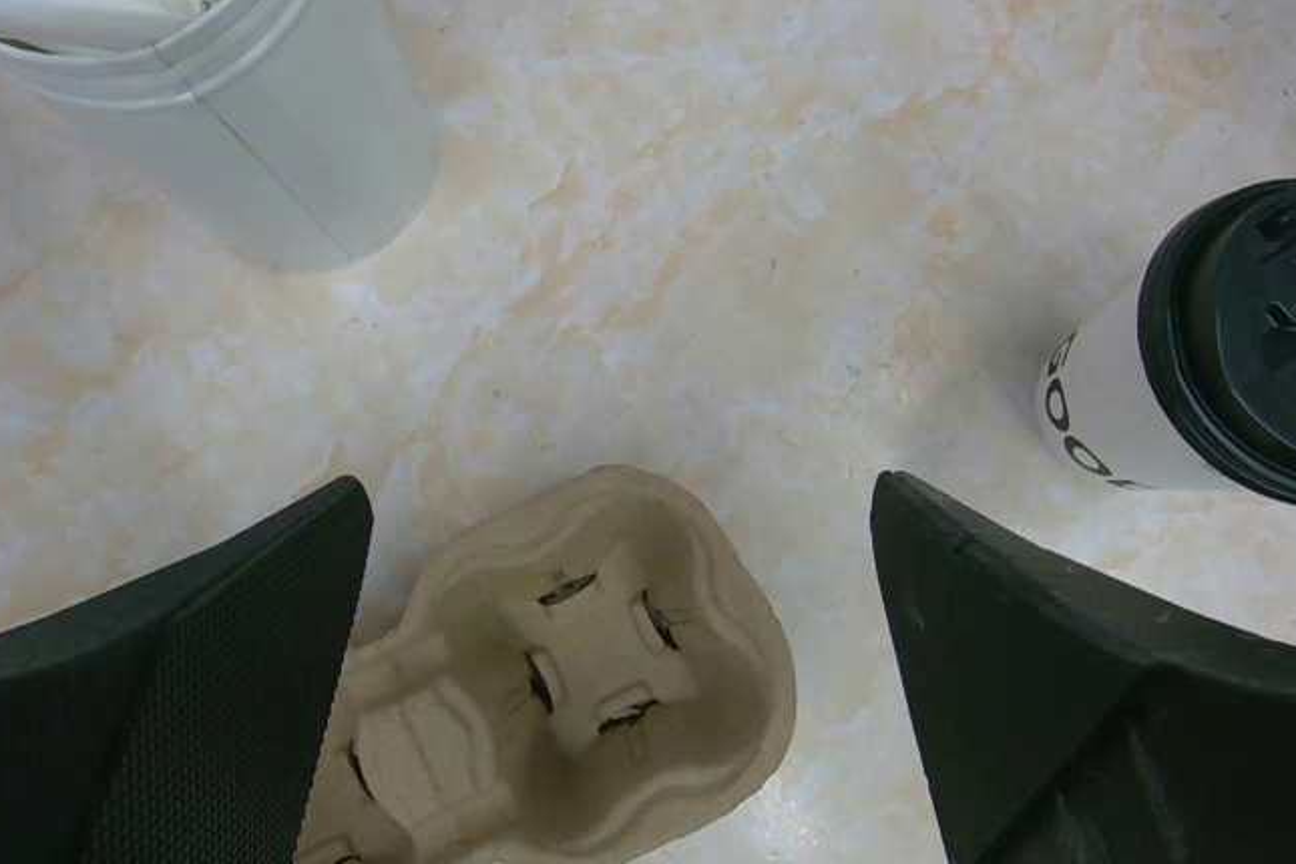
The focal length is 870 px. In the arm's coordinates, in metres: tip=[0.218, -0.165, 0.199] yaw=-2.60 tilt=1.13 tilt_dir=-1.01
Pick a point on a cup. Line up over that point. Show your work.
Cup: at (1258, 372)
Spot straight below the gripper: (633, 549)
Error right in the picture ≈ 0.159 m
Error up in the picture ≈ 0.040 m
Picture right, in the arm's axes = (cos(yaw), sin(yaw)) = (cos(-2.60), sin(-2.60)) = (-0.857, -0.516)
Picture up, in the arm's axes = (-sin(yaw), cos(yaw)) = (0.516, -0.857)
Move = error right * picture right + error up * picture up = 0.159 * (-0.857, -0.516) + 0.040 * (0.516, -0.857) = (-0.116, -0.116) m
New position = tip + move = (0.218, -0.165) + (-0.116, -0.116) = (0.102, -0.281) m
Length of the move = sqrt((-0.116)^2 + (-0.116)^2) = 0.164 m
Lined up before moving (within 0.02 m)? 0.164 >= 0.02, so no
